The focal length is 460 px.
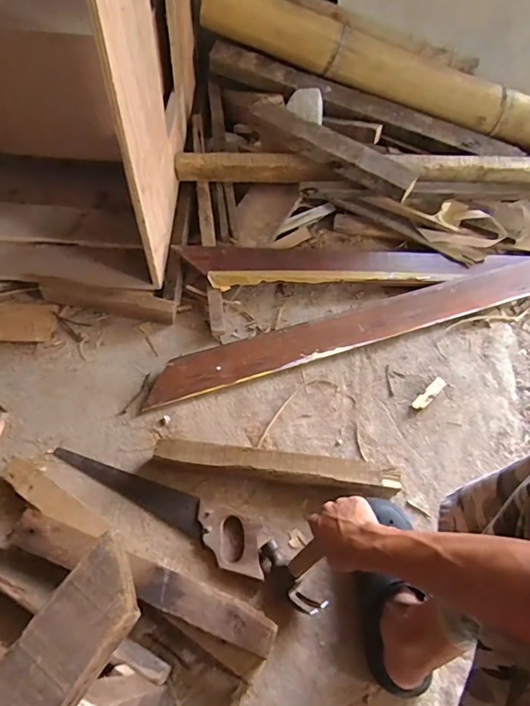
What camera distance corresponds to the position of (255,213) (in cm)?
110.7

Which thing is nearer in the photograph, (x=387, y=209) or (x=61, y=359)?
(x=61, y=359)

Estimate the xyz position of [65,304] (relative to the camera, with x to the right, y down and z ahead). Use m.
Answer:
(-0.441, -0.107, 1.026)

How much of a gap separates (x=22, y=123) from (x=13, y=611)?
100.6cm

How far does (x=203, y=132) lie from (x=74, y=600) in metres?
1.158

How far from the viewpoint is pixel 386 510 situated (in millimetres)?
780

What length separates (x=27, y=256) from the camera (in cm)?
104.0

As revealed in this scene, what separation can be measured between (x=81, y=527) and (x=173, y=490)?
0.520 ft

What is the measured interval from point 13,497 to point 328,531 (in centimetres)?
57.4

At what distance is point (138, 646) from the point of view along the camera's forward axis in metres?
0.671

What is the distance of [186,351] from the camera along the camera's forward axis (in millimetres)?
990

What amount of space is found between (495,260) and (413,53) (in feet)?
1.891

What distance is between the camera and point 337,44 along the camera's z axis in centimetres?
112.7

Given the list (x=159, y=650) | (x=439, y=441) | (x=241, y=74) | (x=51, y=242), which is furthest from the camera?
(x=241, y=74)

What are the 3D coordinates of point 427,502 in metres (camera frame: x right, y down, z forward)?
(0.298, 0.274, 0.854)

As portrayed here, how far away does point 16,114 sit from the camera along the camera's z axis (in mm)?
1052

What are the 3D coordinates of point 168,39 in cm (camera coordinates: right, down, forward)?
(-20.9, -68.0, 100.9)

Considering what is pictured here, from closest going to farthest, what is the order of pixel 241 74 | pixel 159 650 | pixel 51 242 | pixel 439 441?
pixel 159 650 < pixel 439 441 < pixel 51 242 < pixel 241 74

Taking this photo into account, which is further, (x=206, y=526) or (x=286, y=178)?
(x=286, y=178)

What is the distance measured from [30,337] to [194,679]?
0.713 m

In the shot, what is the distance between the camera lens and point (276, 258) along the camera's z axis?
1.064 meters

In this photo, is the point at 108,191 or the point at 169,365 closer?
the point at 169,365

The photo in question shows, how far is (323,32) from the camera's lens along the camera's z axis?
3.627ft
